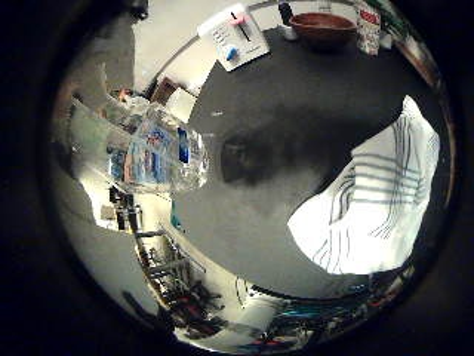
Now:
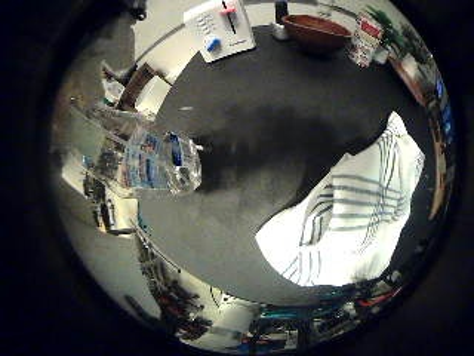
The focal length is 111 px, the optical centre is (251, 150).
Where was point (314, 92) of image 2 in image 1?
[329, 86]
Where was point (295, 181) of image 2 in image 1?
[321, 170]
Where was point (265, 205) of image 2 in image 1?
[294, 194]
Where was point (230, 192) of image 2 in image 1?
[260, 184]
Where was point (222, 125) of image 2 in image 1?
[250, 126]
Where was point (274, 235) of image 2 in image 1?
[303, 220]
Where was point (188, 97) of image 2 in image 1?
[215, 104]
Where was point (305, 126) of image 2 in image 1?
[325, 119]
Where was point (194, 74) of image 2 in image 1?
[218, 83]
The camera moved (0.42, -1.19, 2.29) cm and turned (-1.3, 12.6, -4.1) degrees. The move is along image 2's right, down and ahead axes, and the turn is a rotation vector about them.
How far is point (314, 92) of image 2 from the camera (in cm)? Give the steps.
In image 1: (329, 86)
Lens distortion: too large to triangulate
Depth by eye ≈ 18.8 cm
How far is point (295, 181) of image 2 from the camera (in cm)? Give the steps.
In image 1: (321, 170)
Lens distortion: too large to triangulate
Depth by eye ≈ 15.7 cm
